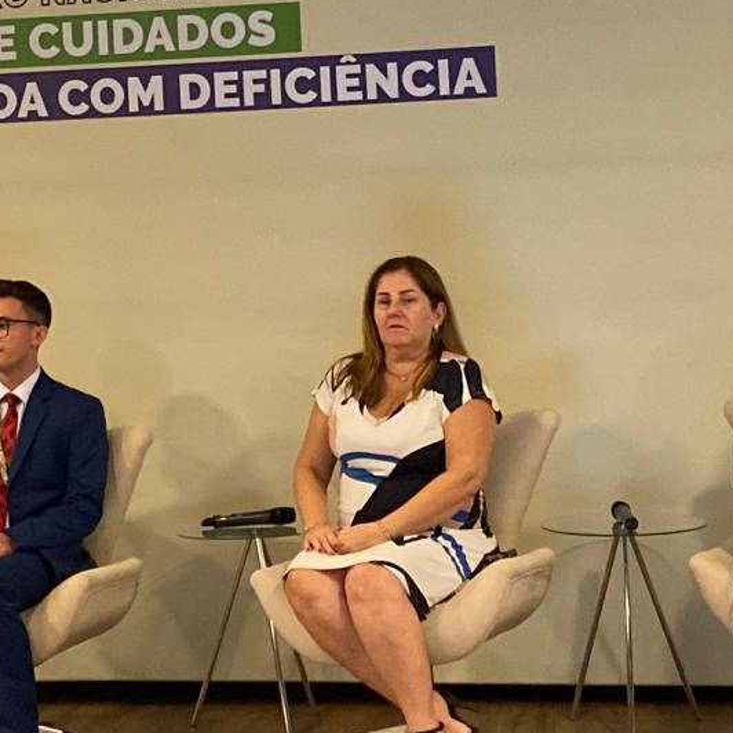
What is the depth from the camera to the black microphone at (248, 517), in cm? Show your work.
Opposite edges: (200, 521), (296, 515)
True size across the line of sight ~ 26.2 cm
Apparent size = sqrt((296 - 200)**2 + (521 - 515)**2) = 96 px
Focal length ~ 1820 px
Distance from the camera = focal length * true size / apparent size = 1820 * 26.2 / 96 = 496.7 cm
